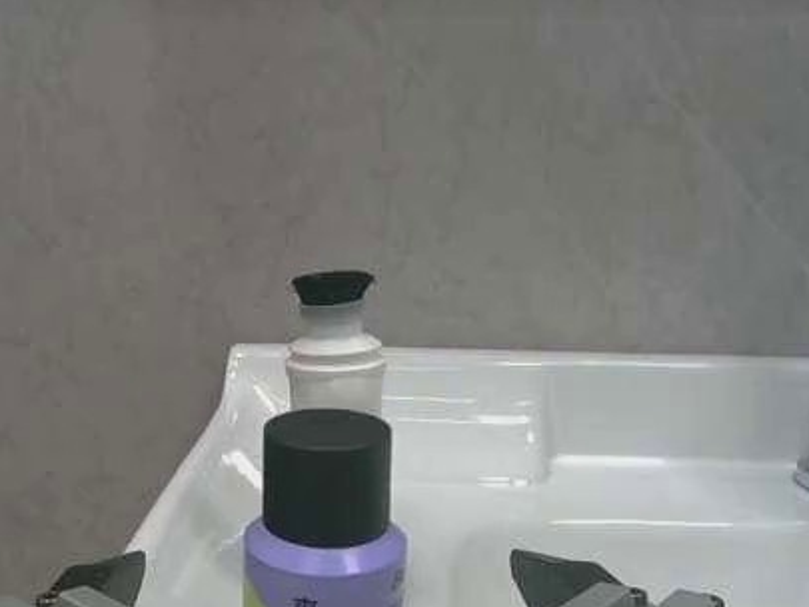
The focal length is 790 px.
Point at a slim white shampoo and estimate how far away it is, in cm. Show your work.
Pixel: (332, 352)
Edge pixels: (288, 343), (380, 343)
Apparent size = 380 − 288 = 92 px
Real size ≈ 3.5 cm
Depth = focal length × real size / apparent size = 790 × 3.5 / 92 = 30.1 cm
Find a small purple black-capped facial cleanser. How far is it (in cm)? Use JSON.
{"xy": [324, 532], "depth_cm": 19.7}
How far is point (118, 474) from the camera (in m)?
0.606
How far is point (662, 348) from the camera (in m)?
0.542
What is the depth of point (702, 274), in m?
0.527
